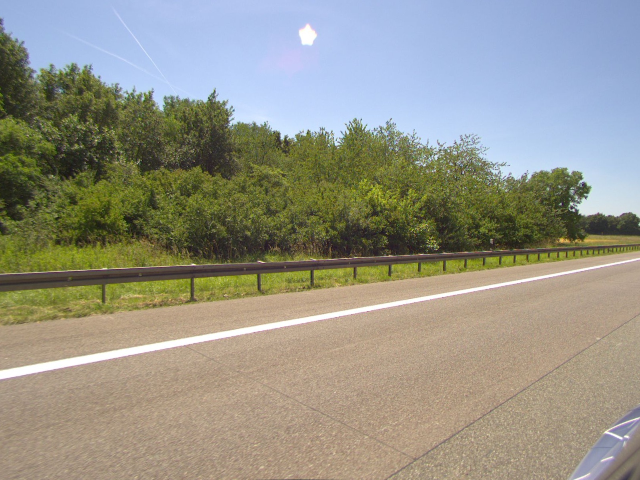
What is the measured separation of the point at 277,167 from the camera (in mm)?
32072

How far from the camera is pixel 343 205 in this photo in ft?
66.9

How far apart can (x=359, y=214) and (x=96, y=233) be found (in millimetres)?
11704

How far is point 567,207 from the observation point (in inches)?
2002

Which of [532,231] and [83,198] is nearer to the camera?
[83,198]

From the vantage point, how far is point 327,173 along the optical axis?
30.6 m

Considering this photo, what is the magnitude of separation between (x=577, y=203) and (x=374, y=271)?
49432 mm

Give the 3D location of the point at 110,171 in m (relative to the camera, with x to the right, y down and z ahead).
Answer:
(-10.56, -3.31, 19.39)

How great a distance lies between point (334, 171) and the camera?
31.0 m

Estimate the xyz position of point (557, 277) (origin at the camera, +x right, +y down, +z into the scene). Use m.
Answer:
(8.36, 1.27, 14.49)

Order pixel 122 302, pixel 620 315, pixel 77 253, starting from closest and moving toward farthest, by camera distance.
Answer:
pixel 620 315 < pixel 122 302 < pixel 77 253

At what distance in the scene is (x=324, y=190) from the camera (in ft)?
76.6

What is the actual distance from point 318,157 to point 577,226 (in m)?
40.9

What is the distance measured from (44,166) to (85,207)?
8.33 meters

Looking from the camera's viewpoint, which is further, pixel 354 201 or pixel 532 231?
pixel 532 231

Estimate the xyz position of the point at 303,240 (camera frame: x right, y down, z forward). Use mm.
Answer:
(-798, 0, 18717)

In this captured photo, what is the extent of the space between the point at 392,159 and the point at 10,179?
23134 millimetres

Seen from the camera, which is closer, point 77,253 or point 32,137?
point 77,253

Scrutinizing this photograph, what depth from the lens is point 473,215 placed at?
1234 inches

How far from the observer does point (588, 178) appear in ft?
170

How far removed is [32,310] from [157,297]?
2.68 m

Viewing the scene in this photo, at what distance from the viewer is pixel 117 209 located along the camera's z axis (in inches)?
599

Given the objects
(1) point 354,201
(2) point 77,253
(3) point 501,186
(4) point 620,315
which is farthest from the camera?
(3) point 501,186
